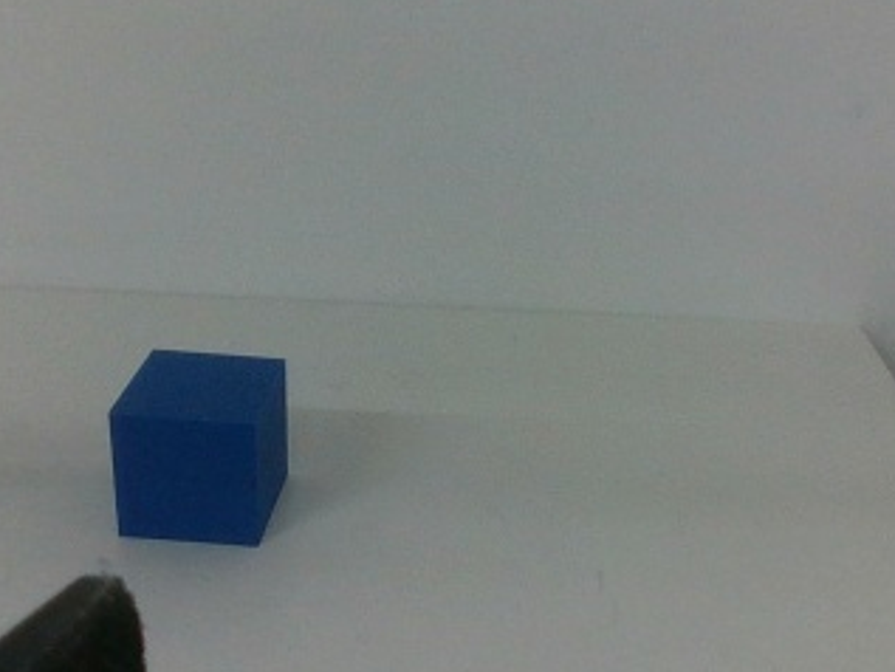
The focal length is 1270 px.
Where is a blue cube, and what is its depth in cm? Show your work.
Pixel: (199, 447)
Edges: (192, 540), (204, 354)
Size in the image = sqrt((204 - 192)**2 + (540 - 354)**2) = 186 px
True size ~ 6.9 cm
Depth = focal length * true size / size in the image = 1270 * 6.9 / 186 = 47.1 cm
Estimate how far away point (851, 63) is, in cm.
59.8
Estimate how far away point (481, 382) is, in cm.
57.9
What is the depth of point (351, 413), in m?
0.547
